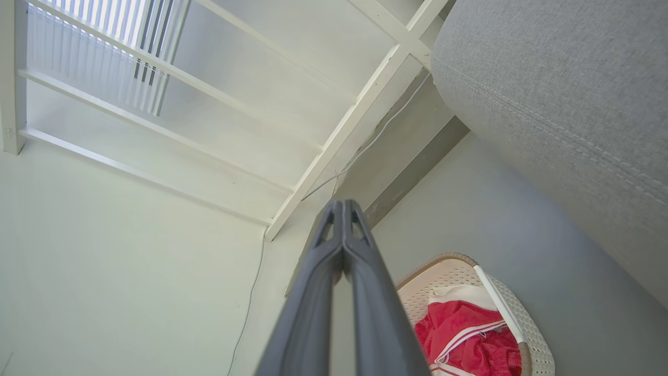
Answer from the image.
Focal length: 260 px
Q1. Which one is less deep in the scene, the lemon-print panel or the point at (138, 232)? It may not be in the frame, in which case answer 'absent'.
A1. absent

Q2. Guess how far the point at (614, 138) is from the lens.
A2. About 0.144 m

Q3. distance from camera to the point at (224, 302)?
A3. About 0.997 m

